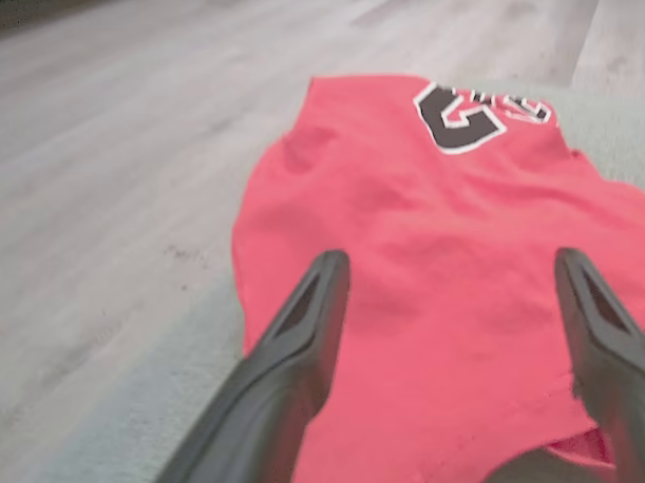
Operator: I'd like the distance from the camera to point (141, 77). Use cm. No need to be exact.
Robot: 142cm
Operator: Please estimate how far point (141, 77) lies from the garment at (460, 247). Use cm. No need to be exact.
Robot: 139cm
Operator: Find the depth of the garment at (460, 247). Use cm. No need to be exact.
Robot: 19cm
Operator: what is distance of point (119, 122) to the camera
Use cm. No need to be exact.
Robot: 124cm
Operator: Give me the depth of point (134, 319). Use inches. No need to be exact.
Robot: 31in
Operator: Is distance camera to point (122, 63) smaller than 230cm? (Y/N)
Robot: Y
